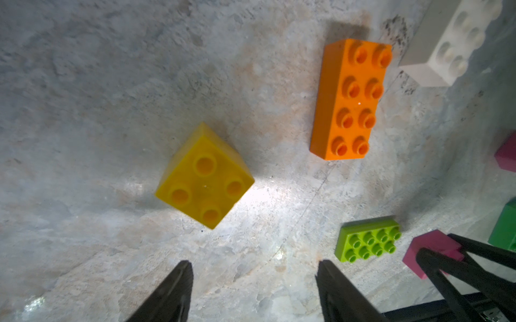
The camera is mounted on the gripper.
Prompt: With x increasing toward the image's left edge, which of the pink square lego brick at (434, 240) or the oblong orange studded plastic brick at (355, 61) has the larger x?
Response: The oblong orange studded plastic brick.

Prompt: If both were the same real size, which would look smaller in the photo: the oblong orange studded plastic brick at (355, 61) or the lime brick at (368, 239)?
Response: The lime brick.

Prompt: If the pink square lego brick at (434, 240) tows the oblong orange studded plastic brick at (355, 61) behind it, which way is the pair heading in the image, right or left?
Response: Right.

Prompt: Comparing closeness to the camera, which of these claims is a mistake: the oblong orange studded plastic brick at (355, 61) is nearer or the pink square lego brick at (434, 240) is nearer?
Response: The pink square lego brick is nearer.

